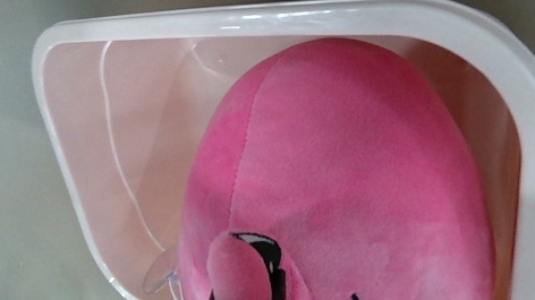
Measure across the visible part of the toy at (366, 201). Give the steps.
Physical size: about 13.3 cm
Endpoints: (179, 242), (479, 177)
Apparent size = sqrt((479 - 179)^2 + (242 - 177)^2) = 307 px
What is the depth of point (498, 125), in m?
0.273
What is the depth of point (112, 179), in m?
0.362
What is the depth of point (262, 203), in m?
0.165
